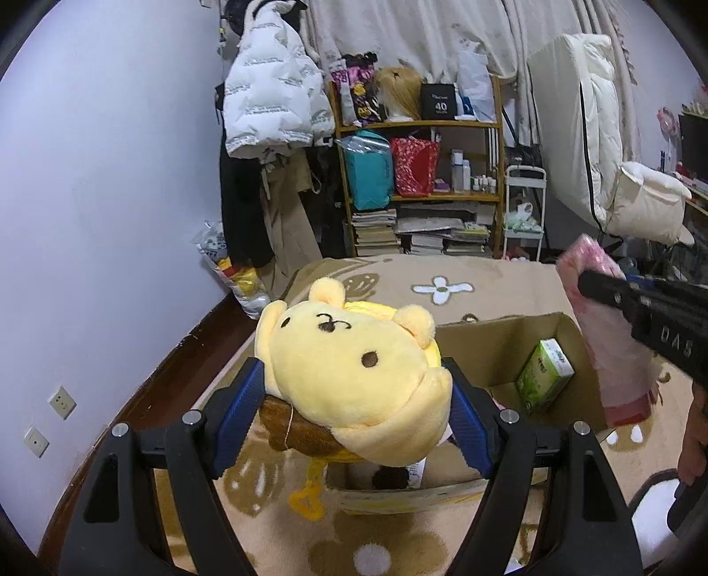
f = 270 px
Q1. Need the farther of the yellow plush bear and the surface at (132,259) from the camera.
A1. the surface at (132,259)

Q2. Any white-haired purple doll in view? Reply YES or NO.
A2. NO

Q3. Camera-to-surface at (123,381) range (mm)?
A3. approx. 716 millimetres

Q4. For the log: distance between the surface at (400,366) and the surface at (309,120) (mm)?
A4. approx. 924 millimetres

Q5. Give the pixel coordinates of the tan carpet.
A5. (442,275)

